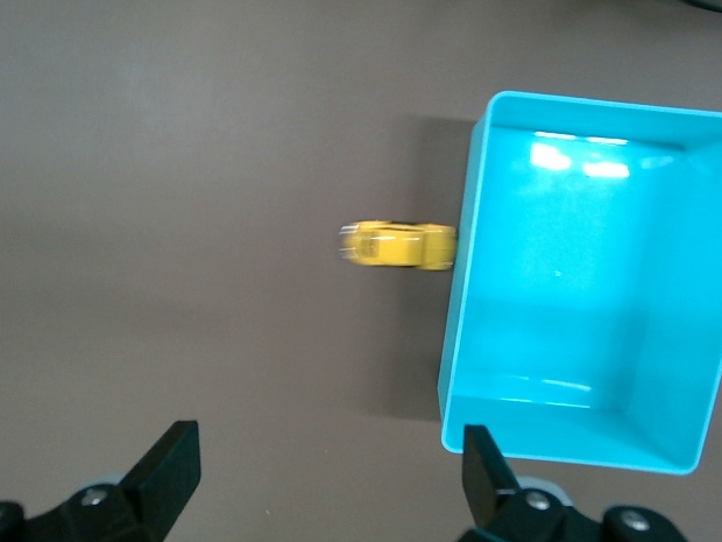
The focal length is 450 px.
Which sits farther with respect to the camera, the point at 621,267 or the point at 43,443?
the point at 43,443

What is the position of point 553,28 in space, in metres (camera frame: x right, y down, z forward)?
(0.190, -0.239, 0.439)

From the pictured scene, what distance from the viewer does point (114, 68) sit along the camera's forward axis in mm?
457

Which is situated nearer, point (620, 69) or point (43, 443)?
point (620, 69)

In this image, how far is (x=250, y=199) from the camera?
1.566ft

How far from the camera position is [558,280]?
0.484 metres

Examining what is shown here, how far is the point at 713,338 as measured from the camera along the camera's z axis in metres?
0.399

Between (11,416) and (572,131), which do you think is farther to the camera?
(11,416)

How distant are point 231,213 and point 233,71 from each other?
144mm

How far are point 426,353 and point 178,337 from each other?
0.279 metres

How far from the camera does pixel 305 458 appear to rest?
20.89 inches

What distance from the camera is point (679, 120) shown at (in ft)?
1.217

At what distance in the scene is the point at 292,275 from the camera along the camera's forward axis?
1.612ft

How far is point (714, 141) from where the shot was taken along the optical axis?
1.370ft

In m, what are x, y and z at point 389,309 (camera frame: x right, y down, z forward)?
(0.031, 0.042, 0.496)

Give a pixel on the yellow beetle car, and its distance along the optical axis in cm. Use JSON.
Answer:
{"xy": [397, 244], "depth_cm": 45.3}

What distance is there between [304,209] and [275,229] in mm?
38

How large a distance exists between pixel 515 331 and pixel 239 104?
38.0 cm
